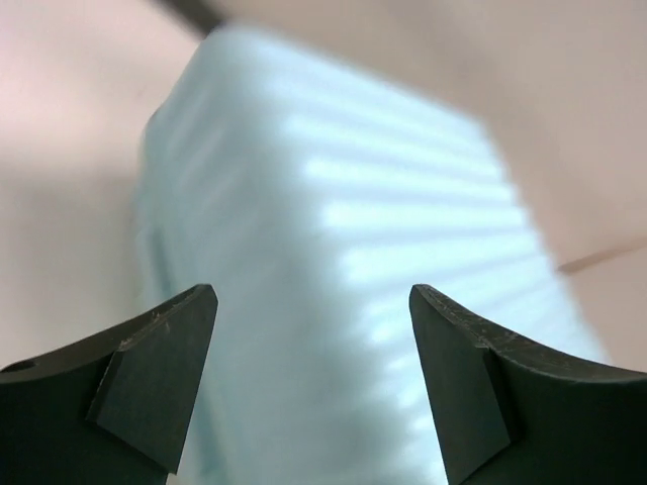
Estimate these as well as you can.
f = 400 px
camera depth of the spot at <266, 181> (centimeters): 21.4
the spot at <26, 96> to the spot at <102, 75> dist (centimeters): 7.9
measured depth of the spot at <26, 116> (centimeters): 33.4
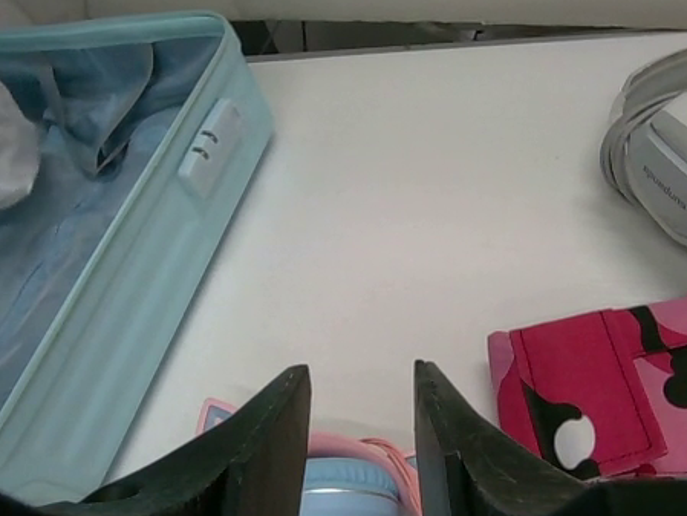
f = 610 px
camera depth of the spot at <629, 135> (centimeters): 37.8
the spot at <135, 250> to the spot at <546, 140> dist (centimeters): 33.2
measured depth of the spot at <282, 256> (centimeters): 51.4
